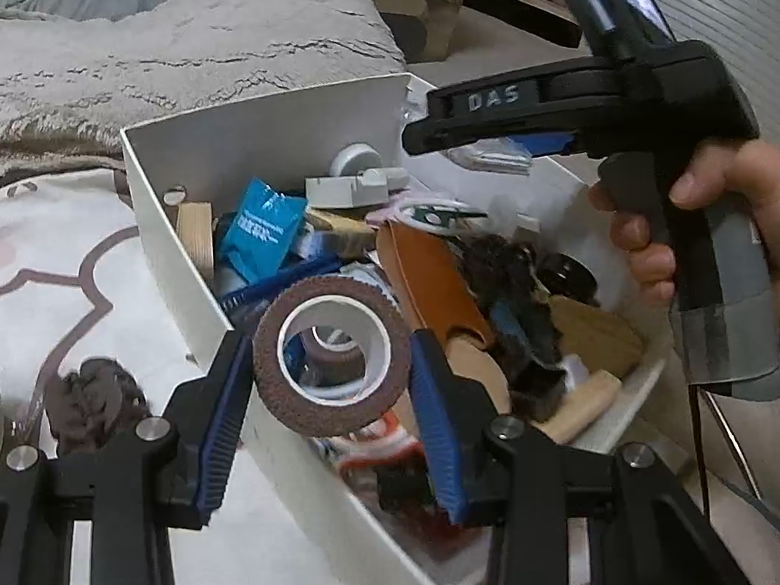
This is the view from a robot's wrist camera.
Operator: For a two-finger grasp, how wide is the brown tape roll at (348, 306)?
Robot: 1.6 inches
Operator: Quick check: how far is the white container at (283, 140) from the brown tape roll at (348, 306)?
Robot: 10.3 inches
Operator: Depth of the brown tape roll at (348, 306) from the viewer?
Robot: 4.7 inches
